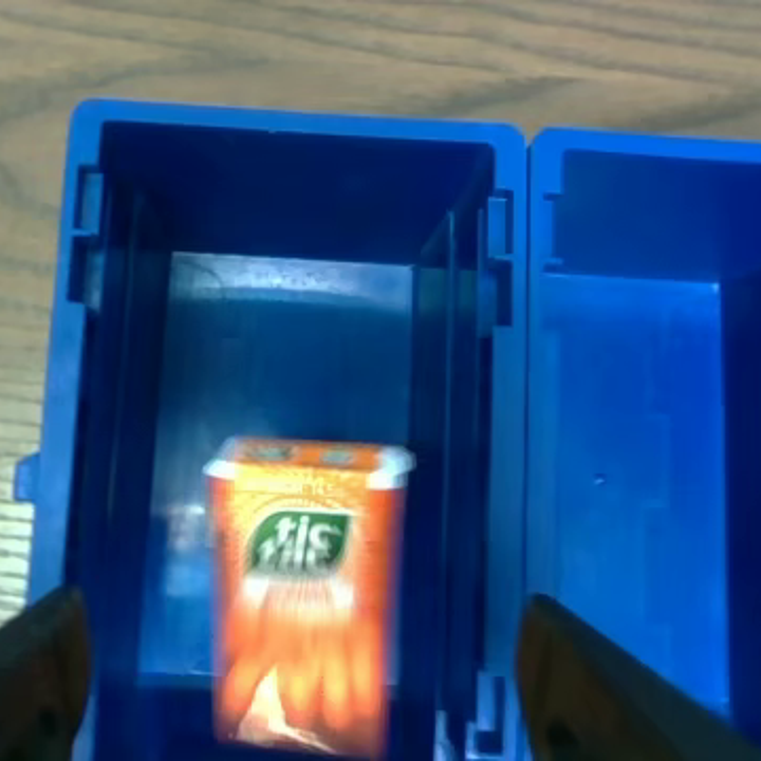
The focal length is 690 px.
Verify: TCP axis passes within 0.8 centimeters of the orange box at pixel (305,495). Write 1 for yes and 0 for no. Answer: 0
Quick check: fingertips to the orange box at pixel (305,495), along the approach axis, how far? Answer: 6.0 centimeters
